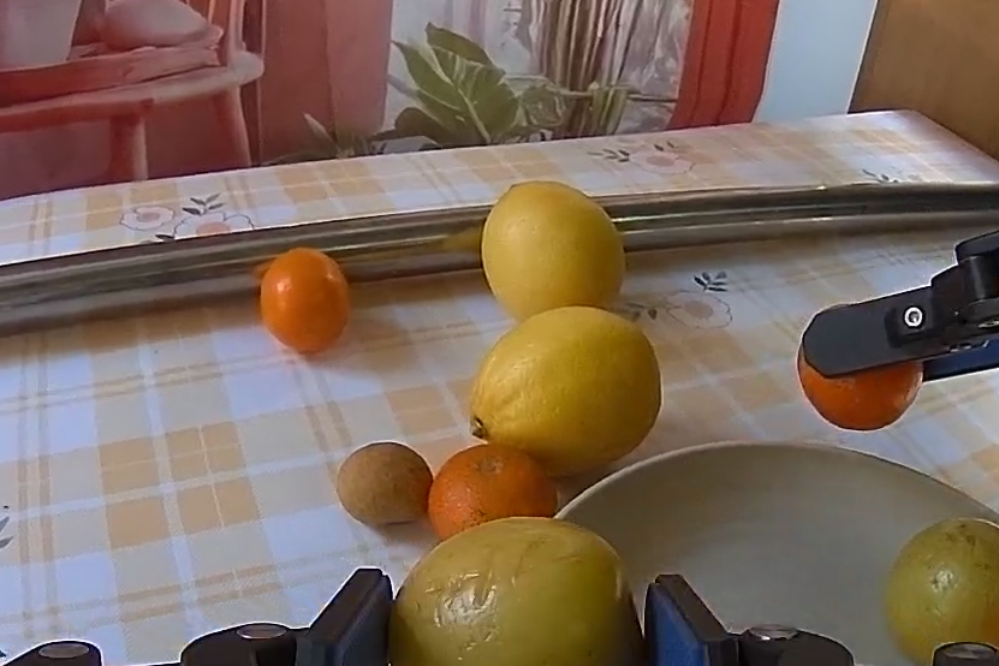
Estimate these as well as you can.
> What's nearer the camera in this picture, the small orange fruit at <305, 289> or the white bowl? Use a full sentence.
The nearer to the camera, of the small orange fruit at <305, 289> and the white bowl, is the white bowl.
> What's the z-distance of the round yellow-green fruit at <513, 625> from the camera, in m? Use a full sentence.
The camera is separated from the round yellow-green fruit at <513, 625> by 0.132 metres.
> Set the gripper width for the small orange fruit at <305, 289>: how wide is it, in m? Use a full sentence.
The width across the small orange fruit at <305, 289> works out to 0.034 metres.
